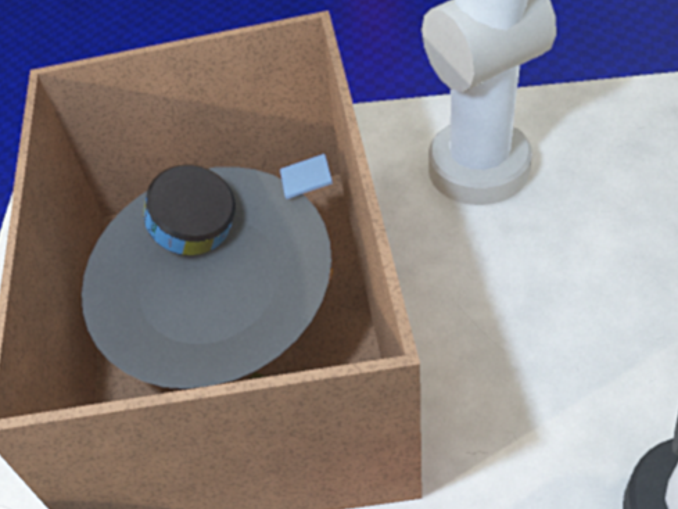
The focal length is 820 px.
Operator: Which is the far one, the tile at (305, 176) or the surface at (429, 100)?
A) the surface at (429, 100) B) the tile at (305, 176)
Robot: A) the surface at (429, 100)
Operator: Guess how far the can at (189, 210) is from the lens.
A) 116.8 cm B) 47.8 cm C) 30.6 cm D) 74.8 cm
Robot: D) 74.8 cm
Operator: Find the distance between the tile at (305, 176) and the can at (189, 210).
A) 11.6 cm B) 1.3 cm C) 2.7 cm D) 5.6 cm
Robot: A) 11.6 cm
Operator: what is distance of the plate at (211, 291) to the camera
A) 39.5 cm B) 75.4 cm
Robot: B) 75.4 cm
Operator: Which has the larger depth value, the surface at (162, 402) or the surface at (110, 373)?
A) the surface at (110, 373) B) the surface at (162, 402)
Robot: A) the surface at (110, 373)
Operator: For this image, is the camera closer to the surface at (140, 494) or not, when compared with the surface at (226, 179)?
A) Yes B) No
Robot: A) Yes
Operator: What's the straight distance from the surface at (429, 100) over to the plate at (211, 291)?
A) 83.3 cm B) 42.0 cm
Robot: B) 42.0 cm
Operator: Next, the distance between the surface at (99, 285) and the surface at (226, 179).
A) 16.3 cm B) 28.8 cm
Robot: A) 16.3 cm
